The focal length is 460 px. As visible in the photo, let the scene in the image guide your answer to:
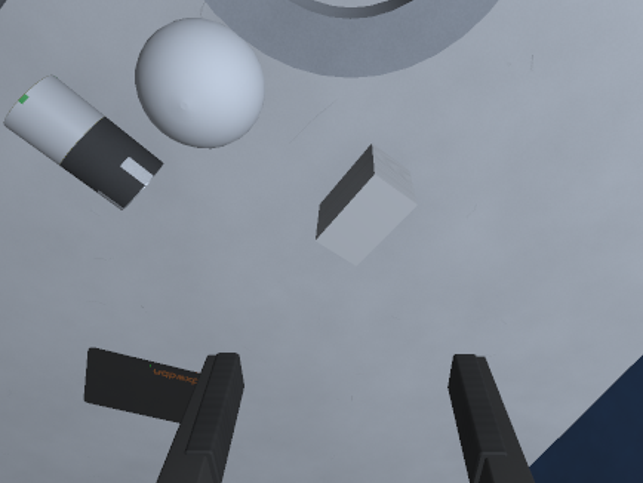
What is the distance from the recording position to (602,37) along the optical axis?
0.541 ft

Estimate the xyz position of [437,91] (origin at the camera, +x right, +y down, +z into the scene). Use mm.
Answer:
(46, -59, 180)

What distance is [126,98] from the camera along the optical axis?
0.623 ft

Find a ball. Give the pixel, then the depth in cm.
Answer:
[200,83], 14.3 cm

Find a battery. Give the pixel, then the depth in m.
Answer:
(82, 141), 0.176 m

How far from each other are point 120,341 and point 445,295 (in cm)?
18.4

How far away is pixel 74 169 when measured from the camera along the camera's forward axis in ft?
0.594

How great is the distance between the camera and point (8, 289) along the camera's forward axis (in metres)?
0.253

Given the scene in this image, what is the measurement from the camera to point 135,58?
0.181 m

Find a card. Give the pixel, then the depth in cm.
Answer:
(138,385), 29.3 cm

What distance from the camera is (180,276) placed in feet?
0.793

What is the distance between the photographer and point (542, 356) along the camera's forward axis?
10.28 inches

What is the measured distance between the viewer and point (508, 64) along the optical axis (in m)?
0.173

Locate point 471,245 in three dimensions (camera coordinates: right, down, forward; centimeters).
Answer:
(7.3, 0.2, 22.1)
